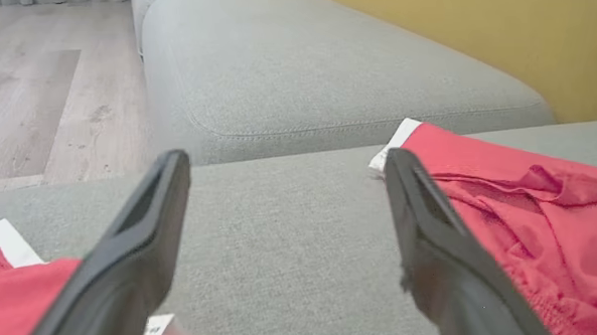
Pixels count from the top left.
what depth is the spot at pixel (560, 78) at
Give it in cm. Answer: 76.4cm
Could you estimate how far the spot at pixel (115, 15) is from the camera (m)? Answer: 2.797m
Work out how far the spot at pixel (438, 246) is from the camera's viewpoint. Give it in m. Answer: 0.081m
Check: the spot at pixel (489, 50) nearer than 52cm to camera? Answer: no
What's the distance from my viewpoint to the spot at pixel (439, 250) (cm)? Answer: 8.0cm
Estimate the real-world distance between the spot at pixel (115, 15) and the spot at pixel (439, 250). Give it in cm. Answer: 306.7cm
